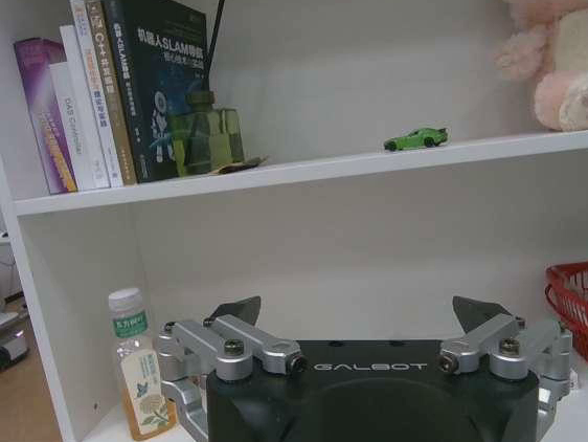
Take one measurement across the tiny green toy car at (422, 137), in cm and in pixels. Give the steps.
Actual size ≈ 8.1 cm
Opposite edges: (384, 143), (448, 134)
Size in the image = √((448 − 384)² + (143 − 134)²) = 65 px
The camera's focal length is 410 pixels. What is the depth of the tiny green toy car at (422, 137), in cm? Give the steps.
Depth = focal length × actual size / size in the image = 410 × 8.1 / 65 = 51.1 cm
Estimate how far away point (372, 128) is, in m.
0.690
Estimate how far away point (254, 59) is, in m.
0.687
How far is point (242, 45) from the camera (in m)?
0.685
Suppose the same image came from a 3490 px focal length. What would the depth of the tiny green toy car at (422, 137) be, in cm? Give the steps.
Depth = focal length × actual size / size in the image = 3490 × 8.1 / 65 = 434.9 cm
